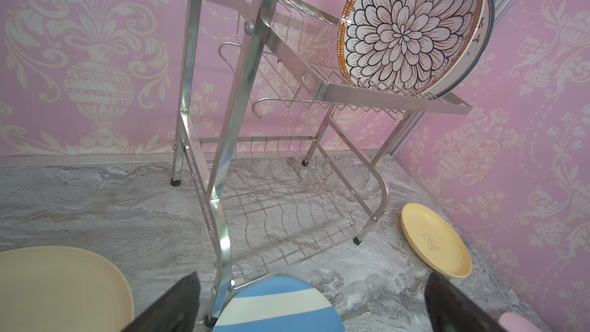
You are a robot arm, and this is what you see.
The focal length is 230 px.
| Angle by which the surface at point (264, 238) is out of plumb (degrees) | 90 |
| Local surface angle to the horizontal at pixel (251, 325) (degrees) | 2 |
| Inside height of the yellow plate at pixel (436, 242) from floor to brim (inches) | 0.8 |
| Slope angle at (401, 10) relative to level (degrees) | 86 |
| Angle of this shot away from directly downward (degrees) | 53 |
